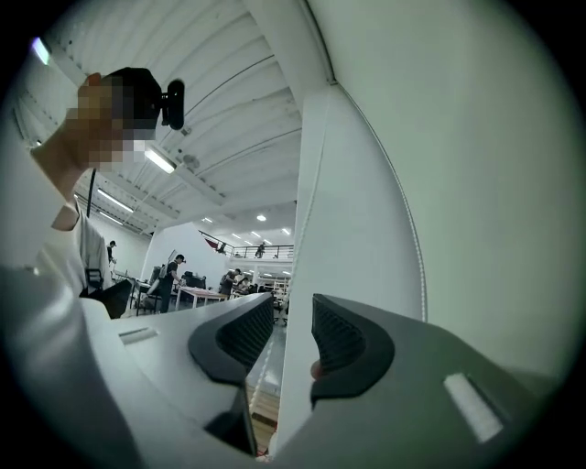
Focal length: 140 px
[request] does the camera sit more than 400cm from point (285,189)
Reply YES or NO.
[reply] NO.
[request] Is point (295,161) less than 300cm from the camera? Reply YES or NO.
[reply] YES.
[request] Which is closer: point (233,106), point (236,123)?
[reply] point (233,106)
